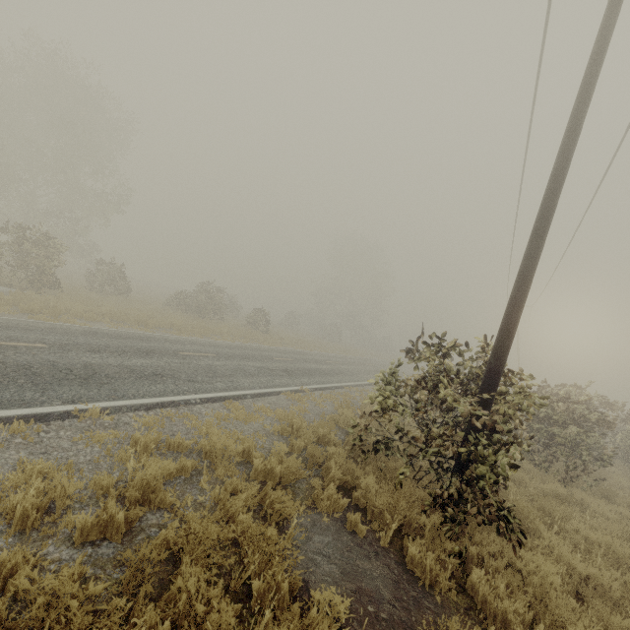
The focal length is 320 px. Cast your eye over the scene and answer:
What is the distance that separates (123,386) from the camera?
7312mm

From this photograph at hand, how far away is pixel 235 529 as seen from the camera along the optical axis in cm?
414

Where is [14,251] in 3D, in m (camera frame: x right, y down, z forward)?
(-15.72, -3.32, 16.47)

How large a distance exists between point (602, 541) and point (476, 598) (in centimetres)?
391

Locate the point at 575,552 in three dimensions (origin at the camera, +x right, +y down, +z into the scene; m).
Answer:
(4.81, 4.39, 5.82)

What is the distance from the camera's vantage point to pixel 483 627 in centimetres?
404

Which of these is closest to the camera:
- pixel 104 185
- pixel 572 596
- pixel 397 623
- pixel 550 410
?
pixel 397 623

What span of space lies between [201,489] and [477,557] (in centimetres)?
461

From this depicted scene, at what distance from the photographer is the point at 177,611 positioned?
2887 mm

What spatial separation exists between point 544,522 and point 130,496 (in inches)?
333

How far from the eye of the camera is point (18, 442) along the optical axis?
183 inches

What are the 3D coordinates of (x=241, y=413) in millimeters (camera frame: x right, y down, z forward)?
(-1888, 2547, 8109)

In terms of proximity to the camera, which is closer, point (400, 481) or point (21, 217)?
point (400, 481)

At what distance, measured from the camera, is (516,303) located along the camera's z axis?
18.1 ft

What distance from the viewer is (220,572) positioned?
3693mm

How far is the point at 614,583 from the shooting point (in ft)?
16.3

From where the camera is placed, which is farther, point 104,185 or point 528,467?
point 104,185

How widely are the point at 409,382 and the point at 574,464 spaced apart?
771cm

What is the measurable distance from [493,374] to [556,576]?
3.04 meters

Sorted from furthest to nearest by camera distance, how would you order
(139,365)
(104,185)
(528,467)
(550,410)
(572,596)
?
1. (104,185)
2. (550,410)
3. (528,467)
4. (139,365)
5. (572,596)

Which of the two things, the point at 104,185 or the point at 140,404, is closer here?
the point at 140,404

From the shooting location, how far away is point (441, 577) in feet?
14.4
